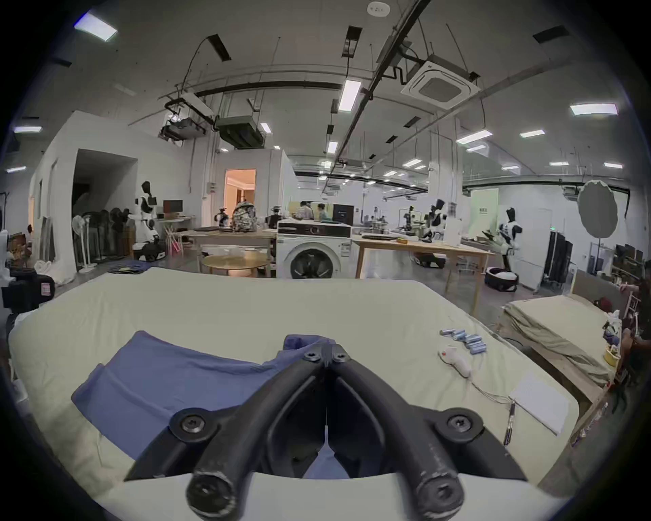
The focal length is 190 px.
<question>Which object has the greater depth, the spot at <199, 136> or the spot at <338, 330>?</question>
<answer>The spot at <199, 136></answer>
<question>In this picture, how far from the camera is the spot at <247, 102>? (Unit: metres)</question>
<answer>Around 5.27 m</answer>
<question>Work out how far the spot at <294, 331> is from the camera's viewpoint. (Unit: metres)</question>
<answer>Around 0.56 m</answer>
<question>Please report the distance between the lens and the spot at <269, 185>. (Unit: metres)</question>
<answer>Around 5.86 m</answer>
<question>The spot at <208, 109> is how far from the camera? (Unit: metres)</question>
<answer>Around 3.00 m</answer>
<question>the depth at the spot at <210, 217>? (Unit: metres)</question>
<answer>Around 5.61 m</answer>
